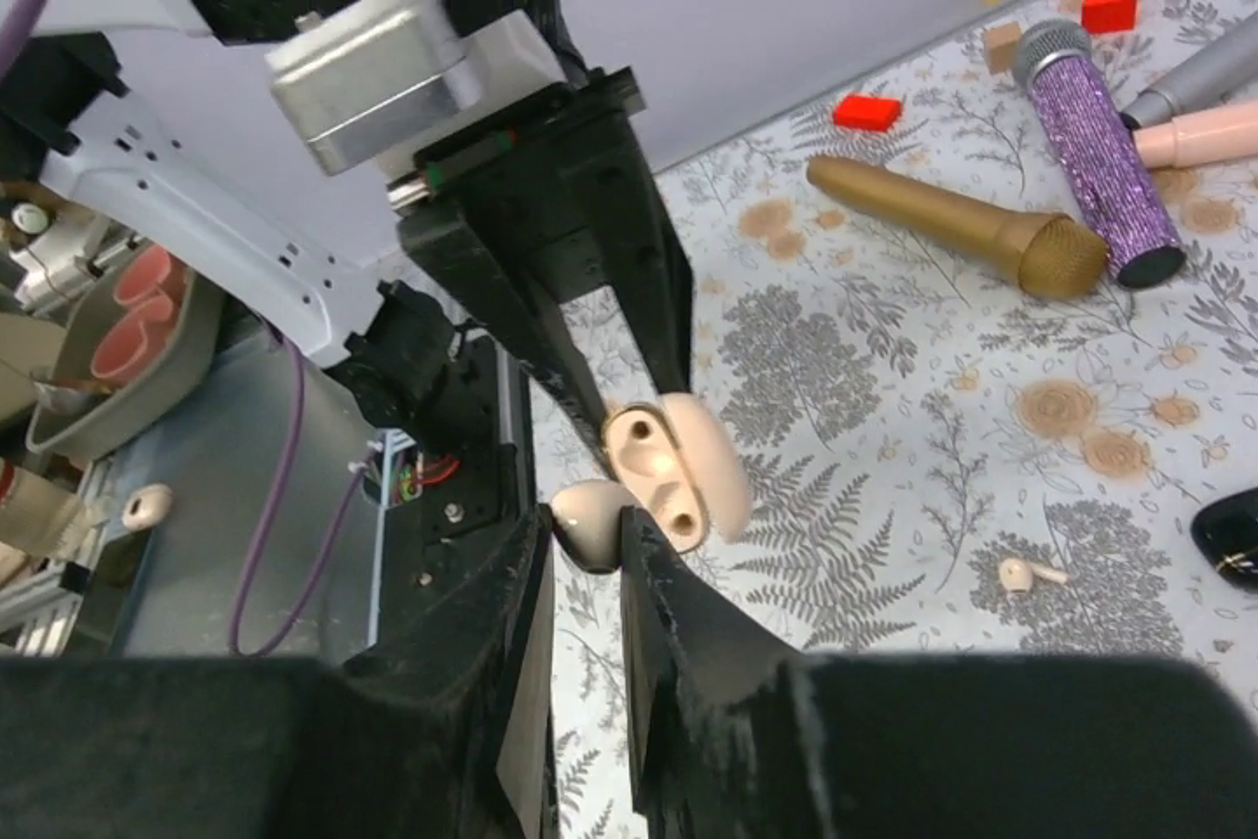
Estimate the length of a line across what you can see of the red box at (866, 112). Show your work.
Real span ≈ 5.0 cm
Endpoints: (836, 109), (897, 116)
Span in the image = √((897 − 836)² + (116 − 109)²) = 61 px
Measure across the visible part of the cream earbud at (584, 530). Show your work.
Real span ≈ 1.6 cm
Endpoints: (575, 563), (599, 479)
Span in the image = √((599 − 575)² + (563 − 479)²) = 87 px
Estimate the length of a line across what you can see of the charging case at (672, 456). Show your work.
Real span ≈ 4.7 cm
Endpoints: (646, 404), (709, 529)
Span in the image = √((709 − 646)² + (529 − 404)²) = 140 px
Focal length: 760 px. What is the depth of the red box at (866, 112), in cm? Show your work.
Distance from the camera = focal length × real span ÷ span in the image = 760 × 5.0 ÷ 61 = 62.3 cm
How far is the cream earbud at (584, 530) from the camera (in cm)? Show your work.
Distance from the camera = focal length × real span ÷ span in the image = 760 × 1.6 ÷ 87 = 14.0 cm
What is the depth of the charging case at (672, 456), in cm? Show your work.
Distance from the camera = focal length × real span ÷ span in the image = 760 × 4.7 ÷ 140 = 25.5 cm
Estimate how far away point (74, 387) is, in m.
0.898
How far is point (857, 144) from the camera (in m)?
0.625
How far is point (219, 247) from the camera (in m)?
0.455
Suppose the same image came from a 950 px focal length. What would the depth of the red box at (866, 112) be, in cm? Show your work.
Distance from the camera = focal length × real span ÷ span in the image = 950 × 5.0 ÷ 61 = 77.9 cm
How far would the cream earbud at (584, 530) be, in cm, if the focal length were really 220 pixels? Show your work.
Distance from the camera = focal length × real span ÷ span in the image = 220 × 1.6 ÷ 87 = 4.0 cm
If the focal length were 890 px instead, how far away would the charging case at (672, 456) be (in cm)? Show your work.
Distance from the camera = focal length × real span ÷ span in the image = 890 × 4.7 ÷ 140 = 29.9 cm
